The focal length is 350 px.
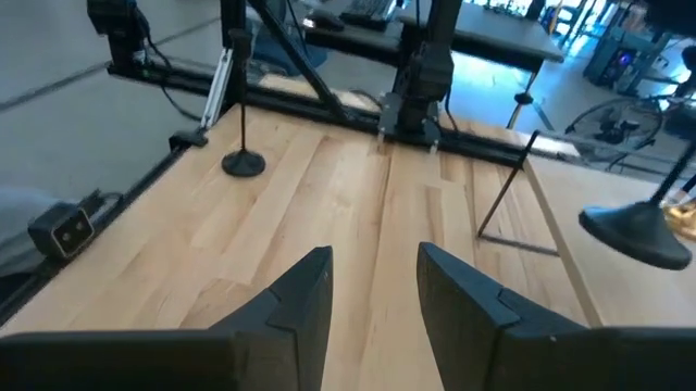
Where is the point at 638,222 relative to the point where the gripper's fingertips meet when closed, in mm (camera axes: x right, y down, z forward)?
(198, -1, 138)

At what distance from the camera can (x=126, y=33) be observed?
67.8 cm

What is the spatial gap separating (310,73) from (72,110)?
6.944 feet

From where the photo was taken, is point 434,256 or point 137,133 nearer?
point 434,256

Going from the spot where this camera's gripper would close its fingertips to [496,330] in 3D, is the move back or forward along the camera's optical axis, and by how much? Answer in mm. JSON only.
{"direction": "back", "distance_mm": 47}

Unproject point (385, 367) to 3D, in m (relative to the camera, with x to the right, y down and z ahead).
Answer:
(0.041, 0.172, 0.354)

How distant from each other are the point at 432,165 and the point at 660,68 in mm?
4587

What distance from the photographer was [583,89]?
398.2 centimetres

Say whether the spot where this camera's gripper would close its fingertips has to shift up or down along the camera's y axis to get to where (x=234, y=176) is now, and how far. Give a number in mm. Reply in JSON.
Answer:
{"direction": "up", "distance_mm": 51}

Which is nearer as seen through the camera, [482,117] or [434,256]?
[434,256]

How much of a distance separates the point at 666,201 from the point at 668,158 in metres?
3.477

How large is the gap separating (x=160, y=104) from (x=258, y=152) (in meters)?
2.043

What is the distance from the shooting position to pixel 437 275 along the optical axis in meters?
0.088

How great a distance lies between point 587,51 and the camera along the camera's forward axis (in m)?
4.614

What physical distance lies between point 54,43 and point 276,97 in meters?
3.073

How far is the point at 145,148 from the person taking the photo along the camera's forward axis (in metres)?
1.901

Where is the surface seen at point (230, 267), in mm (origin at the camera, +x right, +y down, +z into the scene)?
(-137, 83, 417)

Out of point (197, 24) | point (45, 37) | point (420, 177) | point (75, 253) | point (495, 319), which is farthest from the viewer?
point (197, 24)

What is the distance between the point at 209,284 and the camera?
0.396 m

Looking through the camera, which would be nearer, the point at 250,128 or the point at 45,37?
the point at 250,128

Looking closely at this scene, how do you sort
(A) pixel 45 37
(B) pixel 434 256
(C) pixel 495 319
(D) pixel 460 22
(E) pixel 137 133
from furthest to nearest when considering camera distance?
(A) pixel 45 37
(E) pixel 137 133
(D) pixel 460 22
(B) pixel 434 256
(C) pixel 495 319

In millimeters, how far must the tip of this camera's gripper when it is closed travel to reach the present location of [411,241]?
398

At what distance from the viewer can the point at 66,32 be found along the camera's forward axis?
2.929m

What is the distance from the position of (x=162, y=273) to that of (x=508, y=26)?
115.4 cm

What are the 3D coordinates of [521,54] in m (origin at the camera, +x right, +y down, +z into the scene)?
(0.466, -0.378, 0.924)

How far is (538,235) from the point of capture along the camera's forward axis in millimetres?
550

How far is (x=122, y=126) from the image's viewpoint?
2.026m
